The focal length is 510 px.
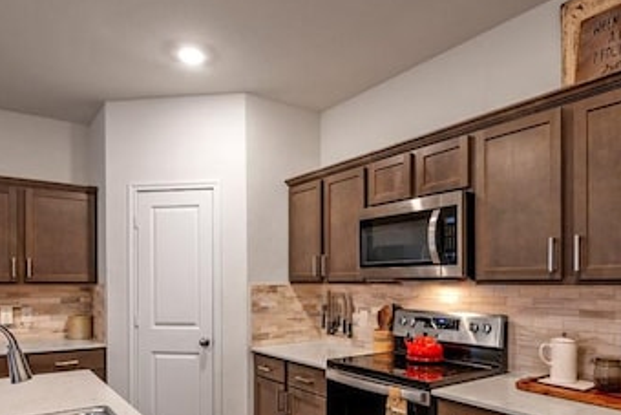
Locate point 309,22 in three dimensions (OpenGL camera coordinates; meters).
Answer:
(0.00, 1.00, -2.99)

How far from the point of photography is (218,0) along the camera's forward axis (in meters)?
2.78

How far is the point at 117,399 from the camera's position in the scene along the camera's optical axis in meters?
2.00

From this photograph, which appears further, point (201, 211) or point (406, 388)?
point (201, 211)

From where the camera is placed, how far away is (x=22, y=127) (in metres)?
4.48

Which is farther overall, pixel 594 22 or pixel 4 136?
pixel 4 136

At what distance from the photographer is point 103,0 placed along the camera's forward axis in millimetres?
2797

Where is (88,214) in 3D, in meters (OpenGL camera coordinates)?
(-1.82, -0.09, -4.29)

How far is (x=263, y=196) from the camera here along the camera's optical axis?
3.97 metres

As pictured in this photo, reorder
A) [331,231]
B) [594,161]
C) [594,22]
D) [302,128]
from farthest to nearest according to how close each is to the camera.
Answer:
[302,128] > [331,231] > [594,22] > [594,161]

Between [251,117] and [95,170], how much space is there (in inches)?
57.5

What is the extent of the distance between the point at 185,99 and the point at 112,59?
692 mm

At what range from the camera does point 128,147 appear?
13.3 feet

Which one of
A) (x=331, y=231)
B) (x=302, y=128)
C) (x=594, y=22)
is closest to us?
(x=594, y=22)

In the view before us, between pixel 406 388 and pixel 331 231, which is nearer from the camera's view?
pixel 406 388

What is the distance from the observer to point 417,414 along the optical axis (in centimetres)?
219

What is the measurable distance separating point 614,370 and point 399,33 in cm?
212

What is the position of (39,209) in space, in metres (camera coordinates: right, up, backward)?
(-2.12, -0.04, -4.12)

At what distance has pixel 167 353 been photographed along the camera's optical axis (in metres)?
3.76

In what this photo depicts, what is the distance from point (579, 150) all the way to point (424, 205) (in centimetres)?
83

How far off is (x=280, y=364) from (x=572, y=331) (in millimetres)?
1862

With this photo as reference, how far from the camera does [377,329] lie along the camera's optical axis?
3.35m

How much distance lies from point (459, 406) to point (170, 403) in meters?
2.44
